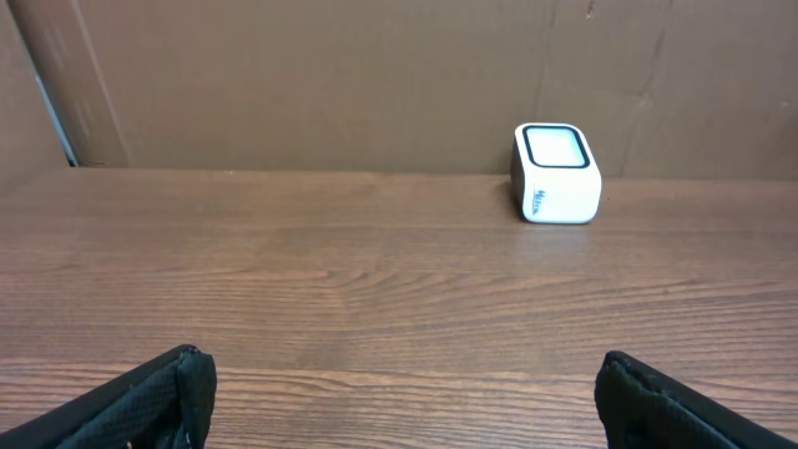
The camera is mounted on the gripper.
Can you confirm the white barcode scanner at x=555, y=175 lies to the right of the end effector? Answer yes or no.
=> yes
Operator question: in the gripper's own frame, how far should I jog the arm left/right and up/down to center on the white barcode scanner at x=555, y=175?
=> The gripper should go 7.1in right and 3.2in down.
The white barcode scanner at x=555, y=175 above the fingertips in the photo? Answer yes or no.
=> Yes.
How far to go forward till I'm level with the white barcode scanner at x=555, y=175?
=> Still 14.9in.
